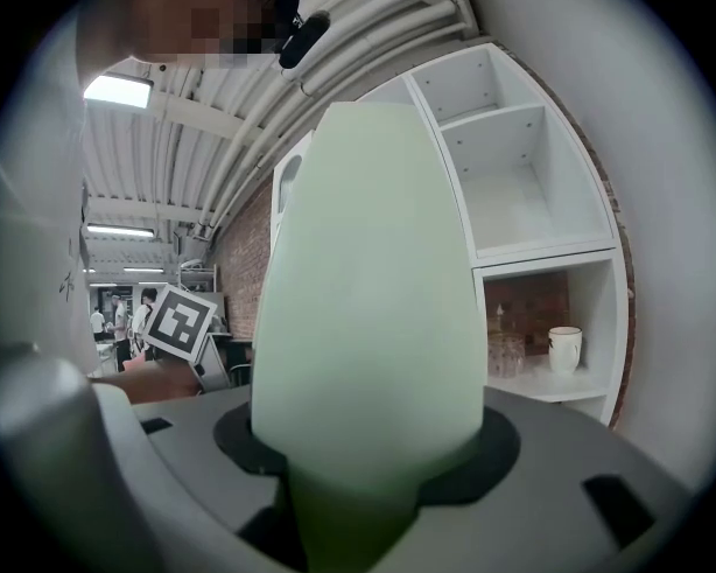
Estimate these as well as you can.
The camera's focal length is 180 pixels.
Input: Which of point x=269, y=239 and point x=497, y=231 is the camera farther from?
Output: point x=269, y=239
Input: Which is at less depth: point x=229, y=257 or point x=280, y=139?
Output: point x=280, y=139
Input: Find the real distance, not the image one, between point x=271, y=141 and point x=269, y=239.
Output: 3.1 feet
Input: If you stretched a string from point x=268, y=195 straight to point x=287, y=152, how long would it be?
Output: 1.5 feet
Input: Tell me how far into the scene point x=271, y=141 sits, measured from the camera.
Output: 4.2 feet
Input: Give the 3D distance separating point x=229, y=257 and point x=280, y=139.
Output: 6.0 feet
